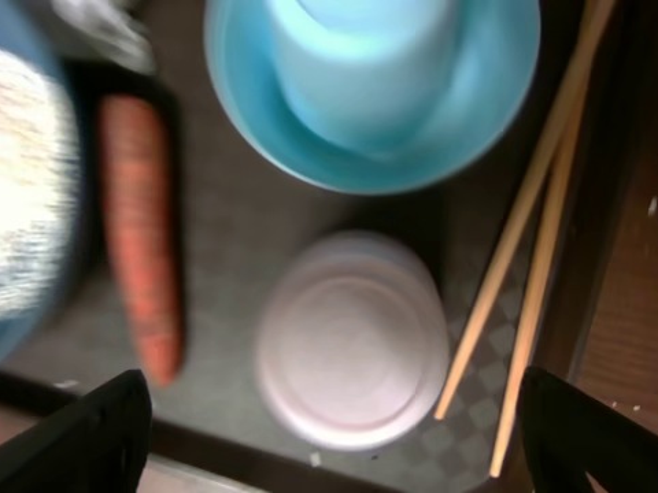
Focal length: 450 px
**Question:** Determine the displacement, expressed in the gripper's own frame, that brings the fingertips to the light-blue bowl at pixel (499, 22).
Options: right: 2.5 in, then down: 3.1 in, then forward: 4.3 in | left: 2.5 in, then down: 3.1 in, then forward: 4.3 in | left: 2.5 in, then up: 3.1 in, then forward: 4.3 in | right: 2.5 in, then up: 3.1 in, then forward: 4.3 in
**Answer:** right: 2.5 in, then up: 3.1 in, then forward: 4.3 in

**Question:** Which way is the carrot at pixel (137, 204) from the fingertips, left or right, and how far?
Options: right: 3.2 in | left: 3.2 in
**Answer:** left: 3.2 in

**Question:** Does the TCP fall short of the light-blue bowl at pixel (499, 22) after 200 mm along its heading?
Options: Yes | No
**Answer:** No

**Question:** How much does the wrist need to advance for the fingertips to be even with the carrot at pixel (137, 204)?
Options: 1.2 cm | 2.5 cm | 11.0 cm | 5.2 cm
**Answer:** 11.0 cm

